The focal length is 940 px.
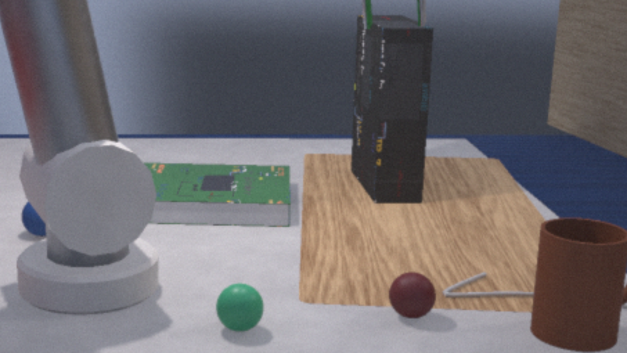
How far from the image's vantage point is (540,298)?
0.78m

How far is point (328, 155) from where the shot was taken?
137.5 centimetres

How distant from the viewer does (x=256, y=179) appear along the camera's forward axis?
44.70 inches

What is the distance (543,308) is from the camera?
779mm

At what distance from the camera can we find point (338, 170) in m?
1.29

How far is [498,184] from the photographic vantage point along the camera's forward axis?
1.25 metres

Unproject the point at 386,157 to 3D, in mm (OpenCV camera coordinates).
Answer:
(87, -23, 1132)

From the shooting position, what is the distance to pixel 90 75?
2.533 ft

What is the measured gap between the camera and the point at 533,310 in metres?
0.80

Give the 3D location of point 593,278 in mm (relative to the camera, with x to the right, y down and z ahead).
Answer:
(217, 80, 753)

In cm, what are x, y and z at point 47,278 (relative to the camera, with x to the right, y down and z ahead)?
(-22.8, 8.8, 78.7)

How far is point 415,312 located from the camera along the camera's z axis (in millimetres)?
801
